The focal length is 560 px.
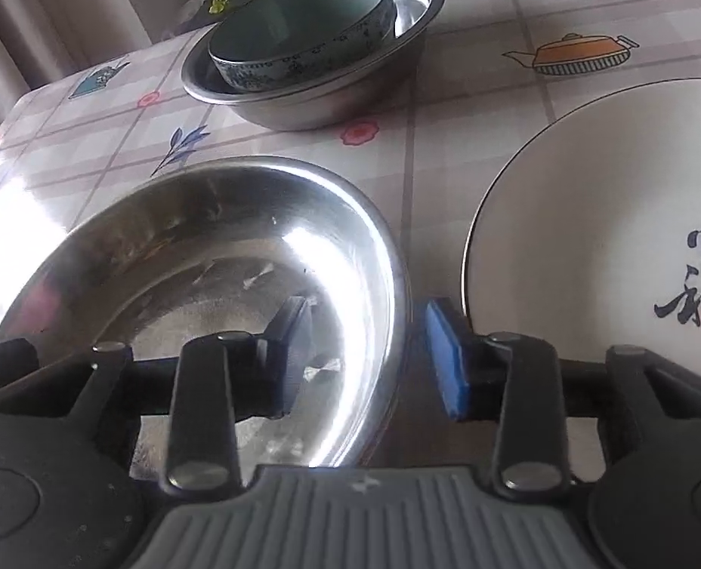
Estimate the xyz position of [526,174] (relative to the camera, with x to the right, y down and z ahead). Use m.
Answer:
(0.065, -0.039, 0.198)

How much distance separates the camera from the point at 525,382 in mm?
81

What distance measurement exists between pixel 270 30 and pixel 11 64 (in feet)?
4.722

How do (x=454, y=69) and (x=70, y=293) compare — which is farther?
(x=454, y=69)

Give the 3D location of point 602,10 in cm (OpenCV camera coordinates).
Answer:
(16.2, -16.9, 30.2)

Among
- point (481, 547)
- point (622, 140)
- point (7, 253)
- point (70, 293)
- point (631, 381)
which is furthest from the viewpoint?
point (7, 253)

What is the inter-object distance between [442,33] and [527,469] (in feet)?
1.104

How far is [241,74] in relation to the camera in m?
0.278

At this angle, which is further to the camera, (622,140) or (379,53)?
(379,53)

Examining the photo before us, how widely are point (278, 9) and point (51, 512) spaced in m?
0.341

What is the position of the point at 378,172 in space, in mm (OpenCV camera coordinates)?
(14, -55, 271)

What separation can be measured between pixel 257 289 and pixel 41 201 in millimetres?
239

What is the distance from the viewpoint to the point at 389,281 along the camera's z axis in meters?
0.181

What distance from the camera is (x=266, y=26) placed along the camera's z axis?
1.061 ft

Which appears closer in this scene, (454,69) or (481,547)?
(481,547)

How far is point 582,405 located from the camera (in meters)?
0.088

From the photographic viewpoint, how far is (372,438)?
153mm

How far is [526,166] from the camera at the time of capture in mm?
199

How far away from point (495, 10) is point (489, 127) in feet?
0.426

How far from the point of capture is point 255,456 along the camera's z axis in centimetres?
19.1

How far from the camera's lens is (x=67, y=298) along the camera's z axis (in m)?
0.247

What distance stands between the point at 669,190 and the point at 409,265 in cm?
11.0

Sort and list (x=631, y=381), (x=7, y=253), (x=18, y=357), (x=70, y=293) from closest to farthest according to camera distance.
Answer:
(x=631, y=381) → (x=18, y=357) → (x=70, y=293) → (x=7, y=253)
